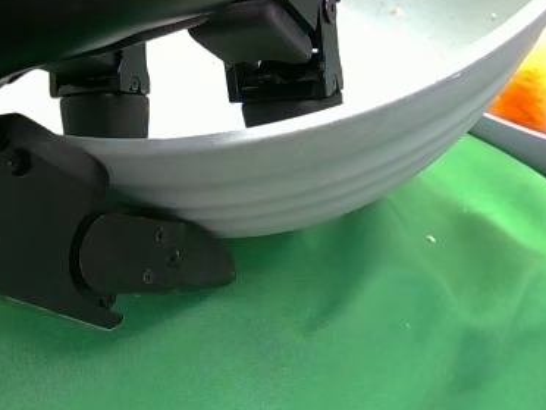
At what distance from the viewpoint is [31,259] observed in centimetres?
10.3

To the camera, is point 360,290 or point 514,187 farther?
point 514,187

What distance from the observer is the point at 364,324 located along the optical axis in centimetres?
15.5

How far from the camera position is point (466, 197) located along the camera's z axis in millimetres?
243

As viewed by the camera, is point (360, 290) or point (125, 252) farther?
point (360, 290)

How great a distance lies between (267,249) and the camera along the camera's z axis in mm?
175

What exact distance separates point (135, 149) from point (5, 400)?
0.180ft

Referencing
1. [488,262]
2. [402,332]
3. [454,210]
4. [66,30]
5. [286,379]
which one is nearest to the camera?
[66,30]

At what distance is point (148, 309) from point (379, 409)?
5.8 cm

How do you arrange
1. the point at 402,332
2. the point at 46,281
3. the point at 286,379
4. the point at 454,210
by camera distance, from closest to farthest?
the point at 46,281 → the point at 286,379 → the point at 402,332 → the point at 454,210

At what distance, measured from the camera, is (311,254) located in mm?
178

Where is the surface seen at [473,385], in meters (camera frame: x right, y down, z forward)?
(0.050, 0.045, 0.149)

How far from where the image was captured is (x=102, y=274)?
0.378 feet

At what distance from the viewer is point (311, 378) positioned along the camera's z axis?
0.14 metres

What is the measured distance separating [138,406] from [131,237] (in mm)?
34

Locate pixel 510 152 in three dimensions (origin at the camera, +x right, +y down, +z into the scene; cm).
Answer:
(12.1, -2.7, 29.4)

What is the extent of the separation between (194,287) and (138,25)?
0.234 ft

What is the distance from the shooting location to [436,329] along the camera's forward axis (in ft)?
0.53

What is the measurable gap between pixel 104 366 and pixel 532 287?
0.14 meters

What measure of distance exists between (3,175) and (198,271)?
5.8cm

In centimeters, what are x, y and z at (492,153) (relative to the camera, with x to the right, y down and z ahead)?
(10.9, -2.6, 28.7)

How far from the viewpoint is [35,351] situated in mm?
121

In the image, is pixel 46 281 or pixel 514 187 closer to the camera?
pixel 46 281
